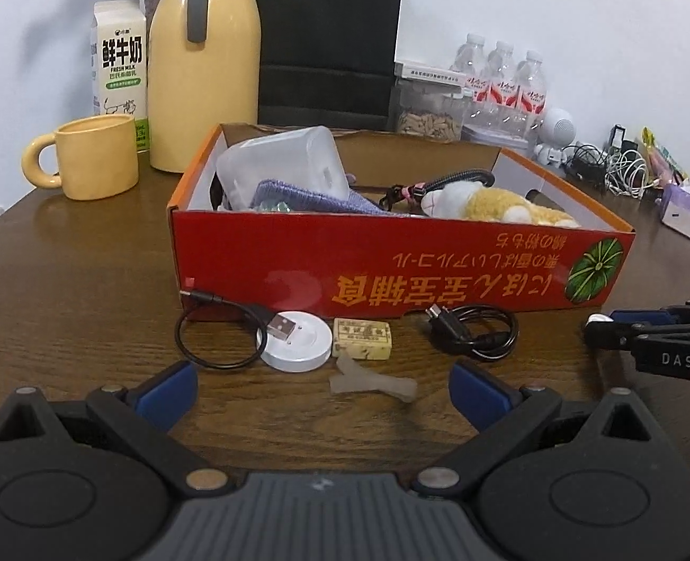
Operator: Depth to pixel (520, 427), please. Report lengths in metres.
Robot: 0.076 m
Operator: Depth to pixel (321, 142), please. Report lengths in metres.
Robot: 0.259 m
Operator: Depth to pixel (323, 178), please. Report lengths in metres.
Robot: 0.267 m
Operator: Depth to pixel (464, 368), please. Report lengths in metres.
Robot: 0.127 m
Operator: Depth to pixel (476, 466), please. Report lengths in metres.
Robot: 0.065 m
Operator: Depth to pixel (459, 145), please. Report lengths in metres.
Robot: 0.420 m
